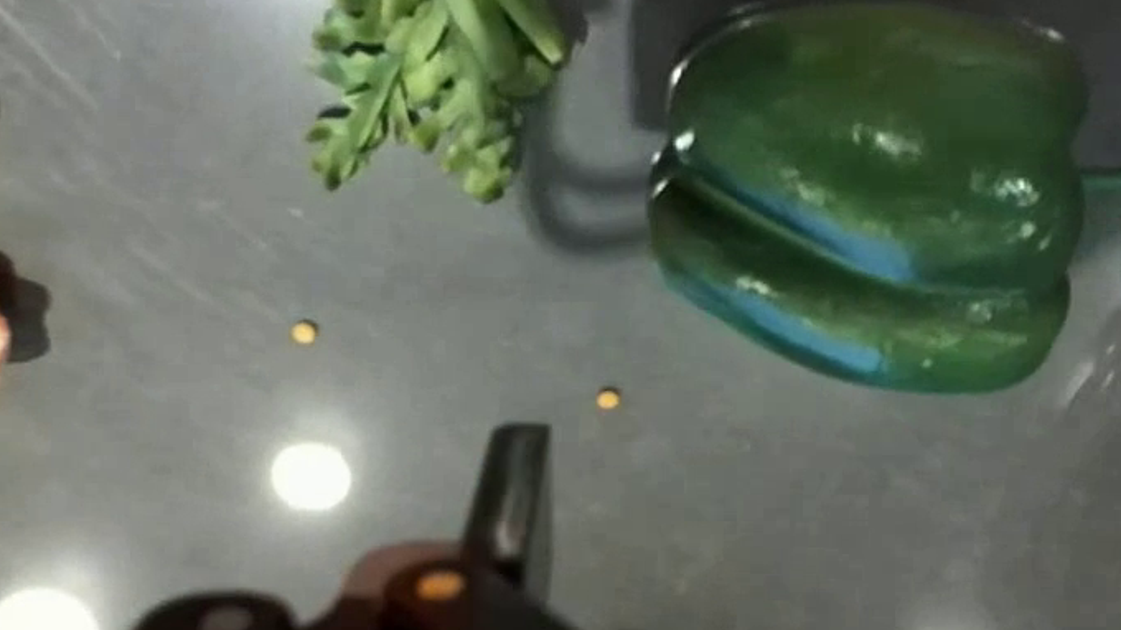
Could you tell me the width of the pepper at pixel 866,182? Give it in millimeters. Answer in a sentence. Edge to edge, the pepper at pixel 866,182 spans 79 millimetres.
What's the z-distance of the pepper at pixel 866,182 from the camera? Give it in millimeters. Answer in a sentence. The camera sees the pepper at pixel 866,182 at a depth of 211 millimetres.
